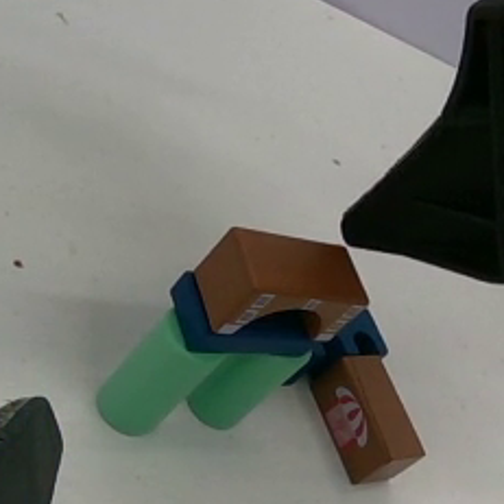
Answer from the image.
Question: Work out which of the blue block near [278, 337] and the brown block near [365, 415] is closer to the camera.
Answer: the blue block

